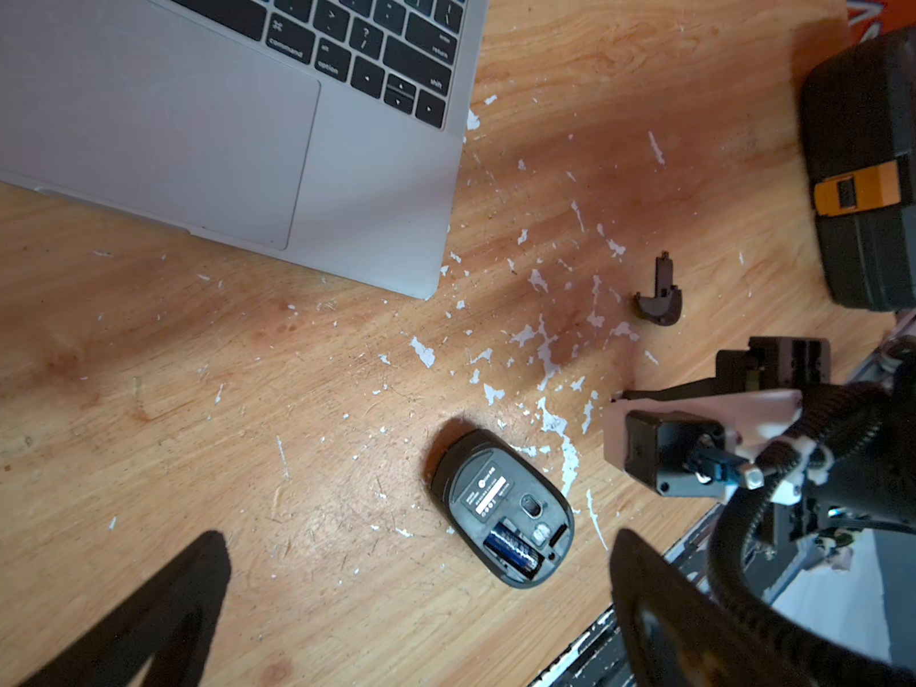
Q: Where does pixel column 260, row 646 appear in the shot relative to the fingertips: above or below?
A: Pixel column 260, row 646 appears below the fingertips in the shot.
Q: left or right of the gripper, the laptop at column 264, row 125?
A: From what I can see, left.
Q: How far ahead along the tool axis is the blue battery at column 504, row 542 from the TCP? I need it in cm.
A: The blue battery at column 504, row 542: 8.5 centimeters.
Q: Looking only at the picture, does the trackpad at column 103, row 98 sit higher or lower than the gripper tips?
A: In the picture, the trackpad at column 103, row 98 appears higher than the gripper tips.
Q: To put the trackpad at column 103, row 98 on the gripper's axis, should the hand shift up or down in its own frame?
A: The gripper should go up.
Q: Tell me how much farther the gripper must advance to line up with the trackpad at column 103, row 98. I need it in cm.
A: Still 12.6 centimeters.
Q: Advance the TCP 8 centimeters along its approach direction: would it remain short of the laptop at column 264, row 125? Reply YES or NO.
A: YES
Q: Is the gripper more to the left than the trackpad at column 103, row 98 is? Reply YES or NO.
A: NO
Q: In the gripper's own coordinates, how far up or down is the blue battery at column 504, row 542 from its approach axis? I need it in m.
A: Move the gripper 0.114 meters down.
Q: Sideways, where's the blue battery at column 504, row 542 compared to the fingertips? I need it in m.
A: It comes to 0.053 meters right.
